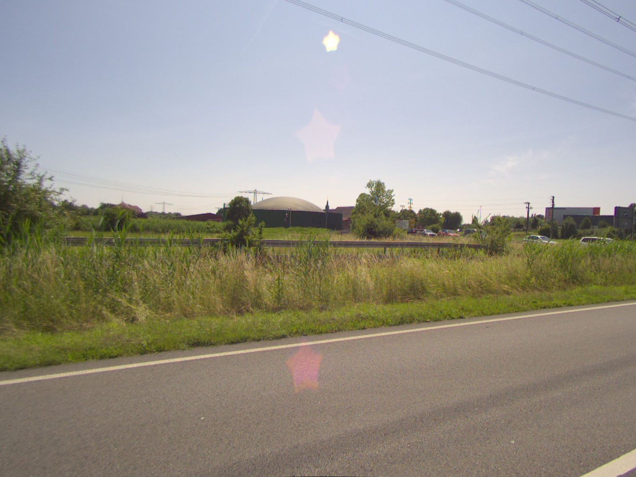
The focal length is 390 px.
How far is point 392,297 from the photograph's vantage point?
9.37m

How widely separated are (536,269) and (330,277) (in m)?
8.44

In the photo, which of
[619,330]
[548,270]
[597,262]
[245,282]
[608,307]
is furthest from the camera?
[597,262]

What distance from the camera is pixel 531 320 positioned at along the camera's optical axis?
7423 millimetres

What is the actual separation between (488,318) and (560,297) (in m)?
3.67

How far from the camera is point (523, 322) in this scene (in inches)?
284

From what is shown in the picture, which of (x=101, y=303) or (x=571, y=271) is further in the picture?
(x=571, y=271)

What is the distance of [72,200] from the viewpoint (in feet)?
48.0

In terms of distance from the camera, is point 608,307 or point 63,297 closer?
point 63,297

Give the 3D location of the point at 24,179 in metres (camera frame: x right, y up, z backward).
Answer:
(-9.86, 1.92, -13.43)

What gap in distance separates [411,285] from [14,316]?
8191 mm

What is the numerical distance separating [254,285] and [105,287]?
2.79 meters

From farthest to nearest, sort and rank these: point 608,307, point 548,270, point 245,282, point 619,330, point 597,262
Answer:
point 597,262 → point 548,270 → point 608,307 → point 245,282 → point 619,330

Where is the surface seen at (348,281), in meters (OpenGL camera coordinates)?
(0.76, -1.03, -9.80)

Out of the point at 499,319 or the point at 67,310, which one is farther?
the point at 499,319

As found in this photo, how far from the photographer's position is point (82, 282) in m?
6.91

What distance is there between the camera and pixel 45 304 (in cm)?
635

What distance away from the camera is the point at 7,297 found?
6134mm

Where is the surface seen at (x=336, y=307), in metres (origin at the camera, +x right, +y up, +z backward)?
(0.38, -1.33, -7.80)

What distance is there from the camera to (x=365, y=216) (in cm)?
5841

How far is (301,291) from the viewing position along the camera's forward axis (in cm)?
862

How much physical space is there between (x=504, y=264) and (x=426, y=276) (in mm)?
3261

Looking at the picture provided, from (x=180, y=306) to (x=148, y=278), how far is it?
90 cm
